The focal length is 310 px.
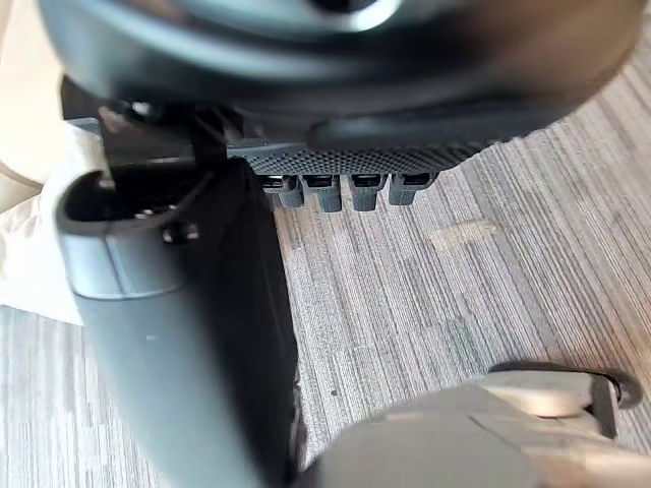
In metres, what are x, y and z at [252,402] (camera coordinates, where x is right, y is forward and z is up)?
(-0.015, 0.059, -0.029)

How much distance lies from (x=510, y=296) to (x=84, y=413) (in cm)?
99.7

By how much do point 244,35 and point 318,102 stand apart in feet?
0.045

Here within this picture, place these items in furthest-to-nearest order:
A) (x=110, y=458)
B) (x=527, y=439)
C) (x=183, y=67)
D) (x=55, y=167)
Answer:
1. (x=110, y=458)
2. (x=55, y=167)
3. (x=527, y=439)
4. (x=183, y=67)

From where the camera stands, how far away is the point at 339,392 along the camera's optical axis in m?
0.559

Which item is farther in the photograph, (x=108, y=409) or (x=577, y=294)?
(x=108, y=409)

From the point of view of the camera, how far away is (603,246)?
0.475m

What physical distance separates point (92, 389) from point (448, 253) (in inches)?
35.62

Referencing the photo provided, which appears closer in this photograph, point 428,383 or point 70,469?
point 428,383

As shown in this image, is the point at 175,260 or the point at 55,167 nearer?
the point at 175,260

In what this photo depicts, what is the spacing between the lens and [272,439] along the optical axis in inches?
2.51

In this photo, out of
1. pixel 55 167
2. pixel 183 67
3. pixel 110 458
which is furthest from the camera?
pixel 110 458

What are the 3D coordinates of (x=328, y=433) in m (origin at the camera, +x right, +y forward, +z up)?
(-0.006, 0.550, -0.331)

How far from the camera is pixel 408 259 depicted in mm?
573

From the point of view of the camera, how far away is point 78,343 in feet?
2.679

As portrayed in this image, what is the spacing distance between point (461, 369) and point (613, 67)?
1.730 feet

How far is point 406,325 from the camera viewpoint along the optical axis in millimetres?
546

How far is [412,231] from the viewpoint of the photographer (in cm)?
58.3

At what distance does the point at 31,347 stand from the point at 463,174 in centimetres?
123.2

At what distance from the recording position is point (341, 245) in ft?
2.053

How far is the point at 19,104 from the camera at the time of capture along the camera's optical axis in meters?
0.428

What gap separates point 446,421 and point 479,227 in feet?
1.654

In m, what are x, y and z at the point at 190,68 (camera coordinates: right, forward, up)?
(-0.019, 0.042, 0.025)
